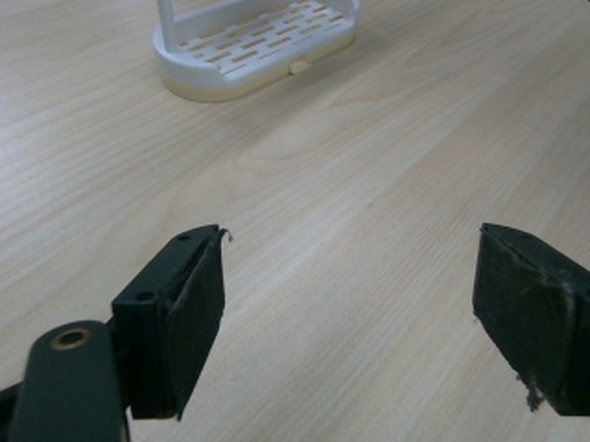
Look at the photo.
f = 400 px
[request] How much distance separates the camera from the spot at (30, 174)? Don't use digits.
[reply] Twenty-one centimetres
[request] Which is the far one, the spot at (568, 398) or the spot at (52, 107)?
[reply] The spot at (52, 107)
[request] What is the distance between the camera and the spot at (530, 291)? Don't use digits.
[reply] Eight centimetres
